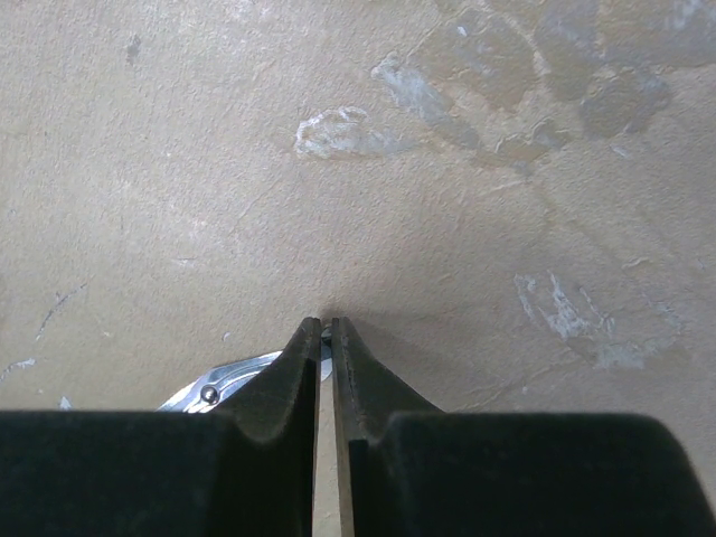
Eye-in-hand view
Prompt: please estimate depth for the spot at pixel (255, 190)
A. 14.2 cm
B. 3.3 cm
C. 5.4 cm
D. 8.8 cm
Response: A

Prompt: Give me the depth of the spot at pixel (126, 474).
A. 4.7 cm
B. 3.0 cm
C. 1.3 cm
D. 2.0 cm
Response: B

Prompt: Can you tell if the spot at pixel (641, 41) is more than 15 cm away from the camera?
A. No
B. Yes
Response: A

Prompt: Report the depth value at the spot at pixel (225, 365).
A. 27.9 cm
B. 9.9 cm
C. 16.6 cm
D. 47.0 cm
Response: C

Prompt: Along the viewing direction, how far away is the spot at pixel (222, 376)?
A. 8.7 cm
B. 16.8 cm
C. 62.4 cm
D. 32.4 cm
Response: B

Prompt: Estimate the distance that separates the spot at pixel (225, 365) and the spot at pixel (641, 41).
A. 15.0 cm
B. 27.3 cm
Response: A

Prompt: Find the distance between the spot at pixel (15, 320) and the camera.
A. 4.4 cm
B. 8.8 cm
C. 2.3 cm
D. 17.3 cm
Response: D

